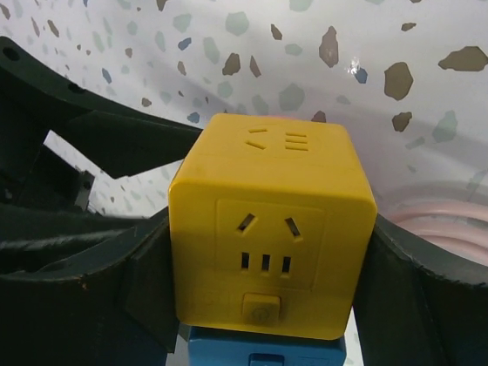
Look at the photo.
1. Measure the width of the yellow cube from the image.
I'd estimate 5.8 cm.
